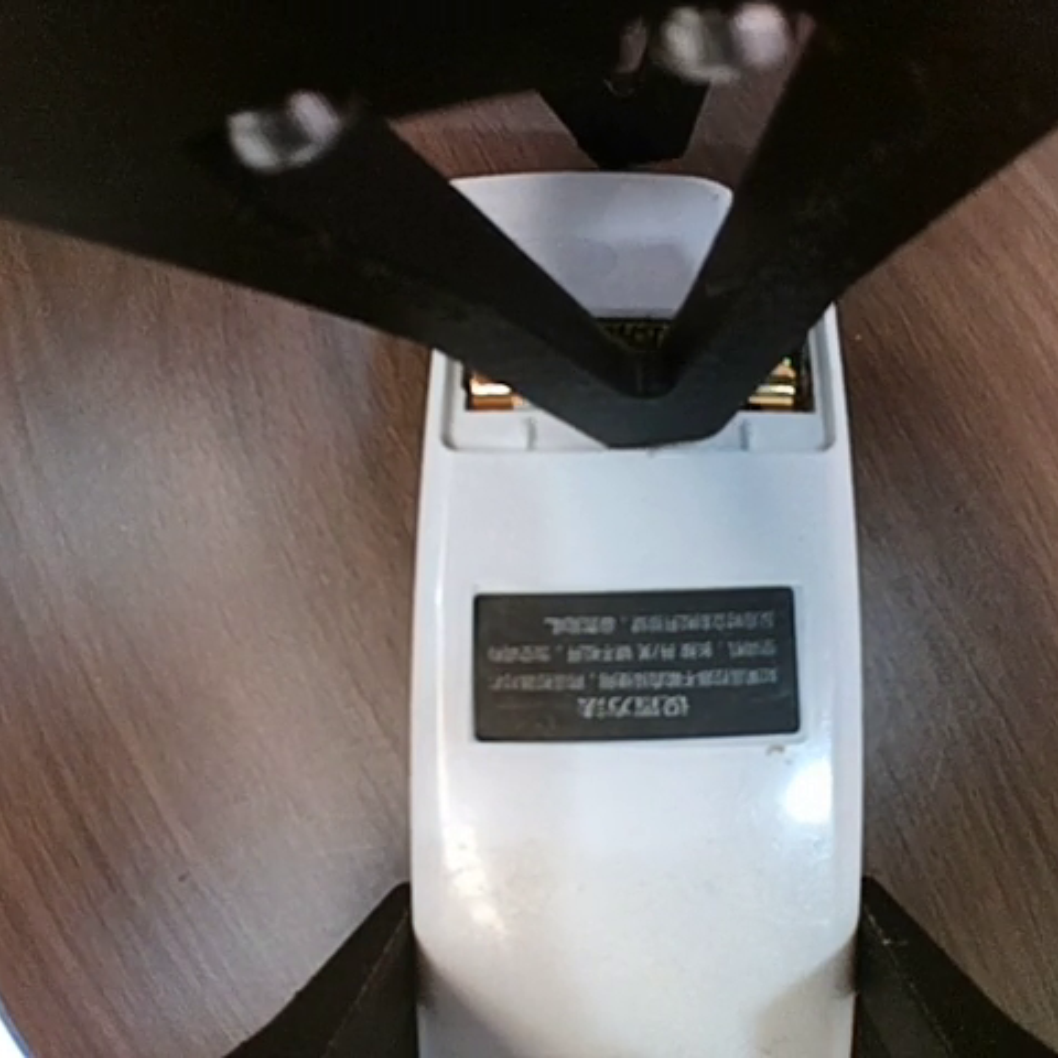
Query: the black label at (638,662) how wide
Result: 1.6 cm.
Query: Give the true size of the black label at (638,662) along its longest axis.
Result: 3.6 cm.
